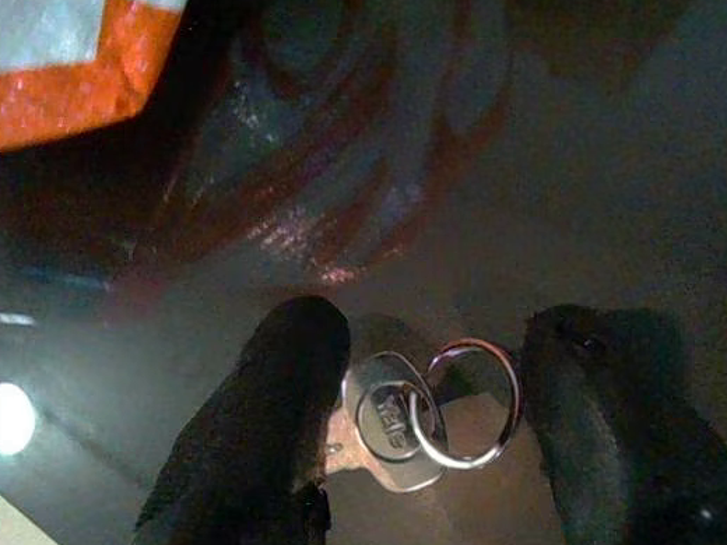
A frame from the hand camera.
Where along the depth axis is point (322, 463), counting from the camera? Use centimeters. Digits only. 7.7
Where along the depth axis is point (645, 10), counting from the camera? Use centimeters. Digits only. 11.3
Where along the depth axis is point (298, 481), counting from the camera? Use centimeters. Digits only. 6.7
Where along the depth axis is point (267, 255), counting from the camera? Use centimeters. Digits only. 16.0
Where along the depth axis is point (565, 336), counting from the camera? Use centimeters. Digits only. 8.5
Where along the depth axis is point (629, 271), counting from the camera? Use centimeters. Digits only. 11.3
